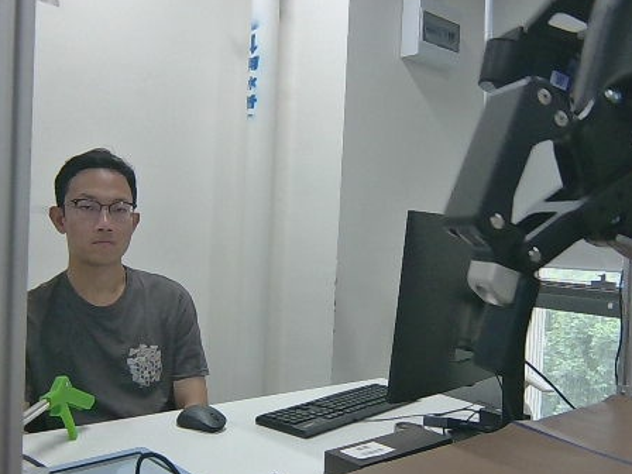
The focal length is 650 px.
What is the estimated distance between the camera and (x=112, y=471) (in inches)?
39.20

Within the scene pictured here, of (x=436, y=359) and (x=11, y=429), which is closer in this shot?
(x=11, y=429)

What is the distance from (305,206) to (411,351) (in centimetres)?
112.7

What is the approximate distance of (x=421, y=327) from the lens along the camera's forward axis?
1.111m

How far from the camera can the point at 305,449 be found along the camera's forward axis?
3.785 feet

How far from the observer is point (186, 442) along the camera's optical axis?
1175 mm

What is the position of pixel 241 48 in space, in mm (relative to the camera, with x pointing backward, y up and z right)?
(-2293, 654, -256)

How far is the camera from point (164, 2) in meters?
2.100

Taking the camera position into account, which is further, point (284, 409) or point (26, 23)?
point (284, 409)

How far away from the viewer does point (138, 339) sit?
1.480 m

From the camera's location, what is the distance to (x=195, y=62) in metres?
2.183

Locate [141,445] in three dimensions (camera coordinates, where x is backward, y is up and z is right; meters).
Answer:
(-1.149, -0.364, -0.304)

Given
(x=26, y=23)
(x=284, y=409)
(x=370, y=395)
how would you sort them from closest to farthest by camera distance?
(x=26, y=23) → (x=284, y=409) → (x=370, y=395)

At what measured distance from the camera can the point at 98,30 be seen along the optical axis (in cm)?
196.4

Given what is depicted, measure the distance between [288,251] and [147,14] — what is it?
2.859 ft

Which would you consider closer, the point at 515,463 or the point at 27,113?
the point at 27,113

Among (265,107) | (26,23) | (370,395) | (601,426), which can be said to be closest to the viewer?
(26,23)

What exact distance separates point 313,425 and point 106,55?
131.9 centimetres

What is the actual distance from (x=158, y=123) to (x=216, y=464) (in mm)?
1308

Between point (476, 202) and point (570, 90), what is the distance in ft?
0.251

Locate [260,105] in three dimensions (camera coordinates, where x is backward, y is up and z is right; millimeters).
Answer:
(-2242, 449, -189)

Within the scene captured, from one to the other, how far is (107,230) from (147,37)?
0.934 meters

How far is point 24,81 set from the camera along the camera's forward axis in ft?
1.765
